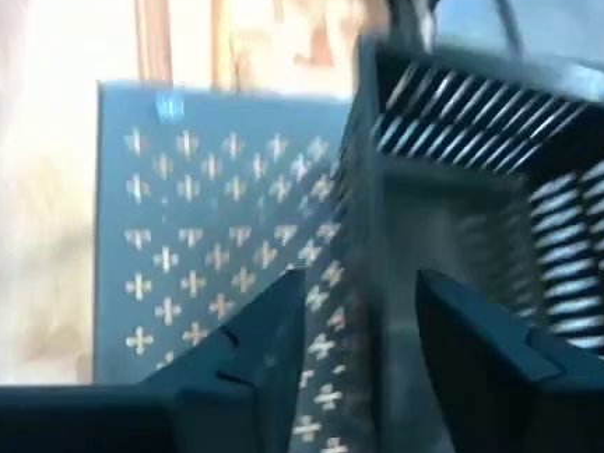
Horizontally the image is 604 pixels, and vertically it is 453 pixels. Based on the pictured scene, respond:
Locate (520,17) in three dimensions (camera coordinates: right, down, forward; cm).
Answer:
(91.1, -87.1, 182.7)

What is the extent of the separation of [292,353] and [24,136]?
260 millimetres

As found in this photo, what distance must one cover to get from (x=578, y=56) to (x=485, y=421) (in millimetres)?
2253

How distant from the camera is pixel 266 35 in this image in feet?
1.133

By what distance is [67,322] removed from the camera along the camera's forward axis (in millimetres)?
252

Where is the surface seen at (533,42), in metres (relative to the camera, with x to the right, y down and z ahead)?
(0.949, -0.754, 1.798)

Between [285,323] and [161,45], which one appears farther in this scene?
[161,45]

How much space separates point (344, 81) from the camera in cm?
35.2

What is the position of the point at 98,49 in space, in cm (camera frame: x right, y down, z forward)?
(-13.3, -11.6, 30.5)

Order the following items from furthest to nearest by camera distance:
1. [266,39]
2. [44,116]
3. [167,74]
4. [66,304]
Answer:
[266,39], [167,74], [44,116], [66,304]

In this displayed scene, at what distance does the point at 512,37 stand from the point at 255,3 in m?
1.763

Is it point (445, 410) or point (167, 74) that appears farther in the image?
point (167, 74)

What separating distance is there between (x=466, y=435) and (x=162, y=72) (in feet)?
0.983

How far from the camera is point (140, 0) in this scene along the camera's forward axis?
32.4 centimetres

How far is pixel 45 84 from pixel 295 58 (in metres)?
0.169

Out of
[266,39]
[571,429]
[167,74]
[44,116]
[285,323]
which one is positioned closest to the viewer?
[571,429]

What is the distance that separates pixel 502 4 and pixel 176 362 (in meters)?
2.153

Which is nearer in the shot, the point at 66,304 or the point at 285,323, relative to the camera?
the point at 285,323

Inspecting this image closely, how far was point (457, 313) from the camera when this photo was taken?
80 mm

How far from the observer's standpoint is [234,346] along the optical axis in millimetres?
69

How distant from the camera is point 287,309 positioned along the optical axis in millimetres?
83

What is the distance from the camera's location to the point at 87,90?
0.294 m

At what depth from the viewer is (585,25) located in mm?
1940
